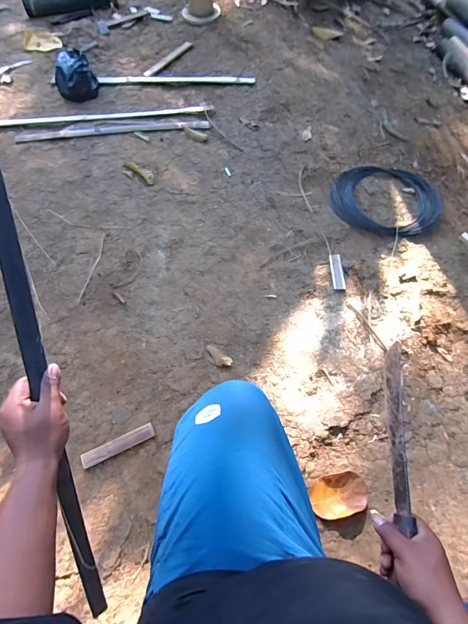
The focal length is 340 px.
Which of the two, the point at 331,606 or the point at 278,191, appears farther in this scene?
the point at 278,191

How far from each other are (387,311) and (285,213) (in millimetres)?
465

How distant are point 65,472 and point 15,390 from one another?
5.68 inches

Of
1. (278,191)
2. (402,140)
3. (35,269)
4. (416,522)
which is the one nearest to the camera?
(416,522)

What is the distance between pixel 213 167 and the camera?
127.4cm

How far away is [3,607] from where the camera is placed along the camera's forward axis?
0.317 metres

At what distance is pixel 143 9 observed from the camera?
1843 mm

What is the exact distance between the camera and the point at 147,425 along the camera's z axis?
83.5cm

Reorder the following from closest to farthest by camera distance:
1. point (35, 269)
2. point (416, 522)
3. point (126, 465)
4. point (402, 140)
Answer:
1. point (416, 522)
2. point (126, 465)
3. point (35, 269)
4. point (402, 140)

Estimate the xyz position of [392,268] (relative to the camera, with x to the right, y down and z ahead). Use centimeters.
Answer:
(49.1, -13.6, 106.7)

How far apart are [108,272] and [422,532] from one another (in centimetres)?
98.2

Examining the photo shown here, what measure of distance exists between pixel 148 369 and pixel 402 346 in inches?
27.55

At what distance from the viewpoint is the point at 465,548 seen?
28.59 inches

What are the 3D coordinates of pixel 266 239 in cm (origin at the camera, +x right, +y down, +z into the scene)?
(10.6, -23.6, 112.4)

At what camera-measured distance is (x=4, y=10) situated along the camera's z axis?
5.942 ft

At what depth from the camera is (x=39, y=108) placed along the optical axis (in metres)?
1.450

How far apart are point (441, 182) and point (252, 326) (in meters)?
0.906

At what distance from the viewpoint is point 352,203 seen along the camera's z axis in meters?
1.170

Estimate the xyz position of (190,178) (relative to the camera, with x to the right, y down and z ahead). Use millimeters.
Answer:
(-159, -486, 1250)

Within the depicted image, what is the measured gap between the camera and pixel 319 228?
3.729ft

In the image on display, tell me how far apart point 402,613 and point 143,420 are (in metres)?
0.660

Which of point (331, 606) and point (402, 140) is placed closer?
point (331, 606)

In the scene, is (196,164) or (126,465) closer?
(126,465)
